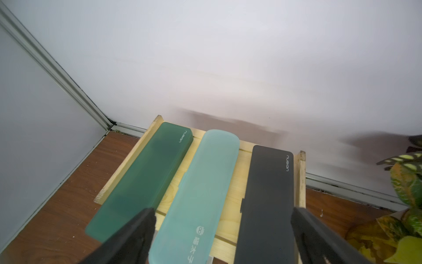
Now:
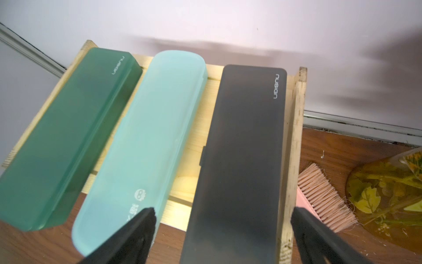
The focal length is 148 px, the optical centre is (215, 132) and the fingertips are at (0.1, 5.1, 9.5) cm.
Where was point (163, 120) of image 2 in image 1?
[213, 178]
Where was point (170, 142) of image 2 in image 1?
[218, 194]
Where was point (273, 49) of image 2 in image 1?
[279, 129]
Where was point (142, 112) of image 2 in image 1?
[198, 170]
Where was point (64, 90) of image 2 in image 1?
[144, 150]
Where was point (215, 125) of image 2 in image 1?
[250, 184]
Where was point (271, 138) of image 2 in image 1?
[283, 198]
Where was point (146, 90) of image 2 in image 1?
[202, 155]
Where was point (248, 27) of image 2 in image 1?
[263, 116]
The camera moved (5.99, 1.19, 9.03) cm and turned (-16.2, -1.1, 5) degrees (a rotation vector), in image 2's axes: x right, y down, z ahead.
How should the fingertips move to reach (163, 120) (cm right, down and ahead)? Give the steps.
Match in image 1: (213, 178)
Lens distortion: small
With the camera's turn undone = (213, 178) rotated by (16.2, 1.1, -5) degrees = (218, 135)
Disparity in x = 218 − 163 = 55 px
Pixels from centre = 218 − 215 = 3 px
Depth = (focal length × move right − pixels from centre × move ahead) ÷ disparity = (148 × 5.99 − 3 × 9.03) ÷ 55 = (886.52 − 27.09) ÷ 55 = 859.43 ÷ 55 = 15.6 cm
Right of the camera = (x − centre x) × depth ÷ focal length = (163 − 215) × 15.6 ÷ 148 = -5.5 cm
Down from the camera = (y − centre y) × depth ÷ focal length = (120 − 132) × 15.6 ÷ 148 = -1.3 cm
From the fingertips = (right, down, depth) − fingertips = (-5.5, -1.3, 15.6) − (0.1, 5.1, 9.5) = (-5.6, -6.4, 6.1) cm
Would closing now pinch that exact spot? no
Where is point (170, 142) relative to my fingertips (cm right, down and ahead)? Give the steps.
Match in image 1: (218, 194)
Lens distortion: small
With the camera's turn undone = (218, 194) rotated by (16.2, 1.1, -5) degrees = (224, 148)
Disparity in x = 224 − 170 = 54 px
Pixels from centre = 224 − 215 = 9 px
Depth = (focal length × move right − pixels from centre × move ahead) ÷ disparity = (148 × 5.99 − 9 × 9.03) ÷ 54 = (886.52 − 81.27) ÷ 54 = 805.25 ÷ 54 = 14.9 cm
Right of the camera = (x − centre x) × depth ÷ focal length = (170 − 215) × 14.9 ÷ 148 = -4.5 cm
Down from the camera = (y − centre y) × depth ÷ focal length = (142 − 132) × 14.9 ÷ 148 = 1.0 cm
From the fingertips = (right, down, depth) − fingertips = (-4.5, 1.0, 14.9) − (0.1, 5.1, 9.5) = (-4.6, -4.1, 5.4) cm
Would closing now pinch that exact spot? no
